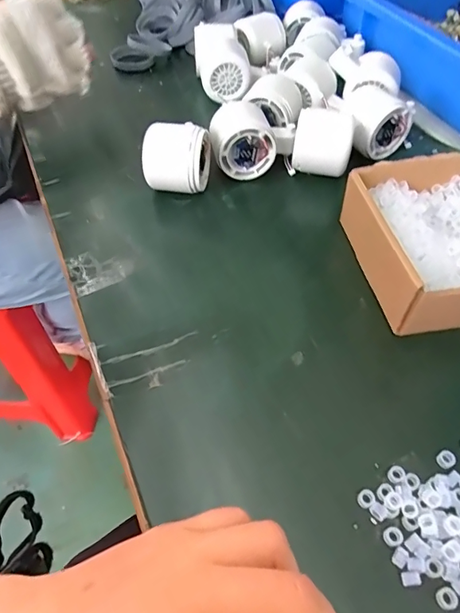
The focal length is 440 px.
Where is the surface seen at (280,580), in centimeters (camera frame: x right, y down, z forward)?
(1.9, 10.2, 16.2)

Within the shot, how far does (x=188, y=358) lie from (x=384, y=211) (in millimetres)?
197

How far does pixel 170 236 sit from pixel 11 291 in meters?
0.348

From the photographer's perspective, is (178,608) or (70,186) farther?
(70,186)

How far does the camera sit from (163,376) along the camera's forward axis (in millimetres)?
296

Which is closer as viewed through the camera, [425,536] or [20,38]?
[425,536]

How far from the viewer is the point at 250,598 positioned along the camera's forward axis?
0.518 ft

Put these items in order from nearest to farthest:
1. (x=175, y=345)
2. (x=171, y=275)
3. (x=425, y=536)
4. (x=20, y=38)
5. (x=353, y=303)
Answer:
(x=425, y=536)
(x=175, y=345)
(x=353, y=303)
(x=171, y=275)
(x=20, y=38)

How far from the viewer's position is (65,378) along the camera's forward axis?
1002 mm

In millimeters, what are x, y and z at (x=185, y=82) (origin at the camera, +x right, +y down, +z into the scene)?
(-58, -293, 574)

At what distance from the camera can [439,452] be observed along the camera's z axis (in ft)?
0.869

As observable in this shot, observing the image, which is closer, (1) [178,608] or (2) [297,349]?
(1) [178,608]

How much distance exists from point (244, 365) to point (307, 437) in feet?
0.206

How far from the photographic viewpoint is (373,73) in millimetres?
483

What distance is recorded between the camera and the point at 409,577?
223mm

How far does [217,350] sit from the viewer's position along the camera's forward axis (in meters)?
0.307

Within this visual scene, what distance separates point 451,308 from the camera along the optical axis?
0.984 feet

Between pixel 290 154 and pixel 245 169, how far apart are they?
0.047 meters

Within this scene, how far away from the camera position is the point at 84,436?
3.421 feet

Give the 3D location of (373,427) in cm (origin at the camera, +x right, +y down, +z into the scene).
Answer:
(9.1, 7.7, 27.9)

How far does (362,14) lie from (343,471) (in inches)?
21.50

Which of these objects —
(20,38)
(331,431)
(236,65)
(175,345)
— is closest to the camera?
(331,431)

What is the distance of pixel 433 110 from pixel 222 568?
515 mm
